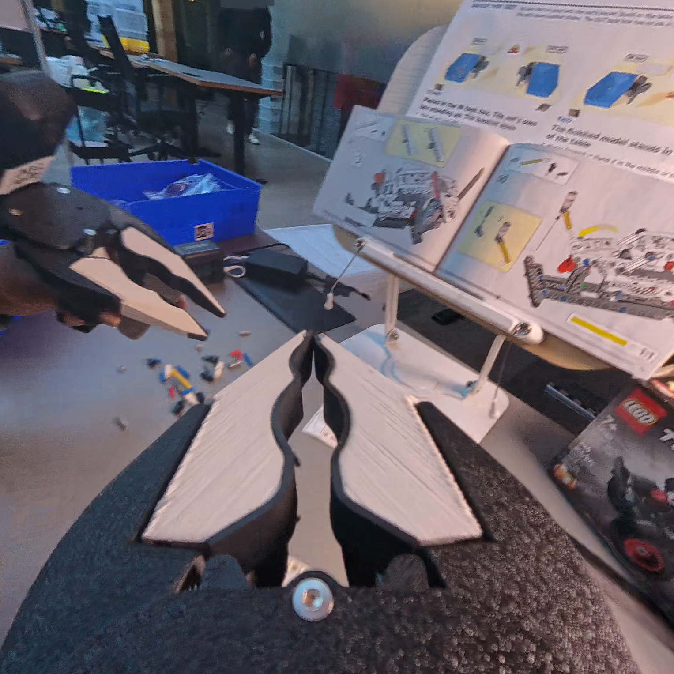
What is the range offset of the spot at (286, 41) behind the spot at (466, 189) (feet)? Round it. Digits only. 16
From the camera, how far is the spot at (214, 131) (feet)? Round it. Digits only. 14
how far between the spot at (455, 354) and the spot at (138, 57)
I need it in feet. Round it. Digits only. 15
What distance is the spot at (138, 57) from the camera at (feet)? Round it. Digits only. 13
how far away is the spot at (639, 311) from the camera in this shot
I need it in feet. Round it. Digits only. 1
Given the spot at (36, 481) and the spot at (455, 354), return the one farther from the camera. spot at (455, 354)
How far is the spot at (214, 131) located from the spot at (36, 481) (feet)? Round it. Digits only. 16
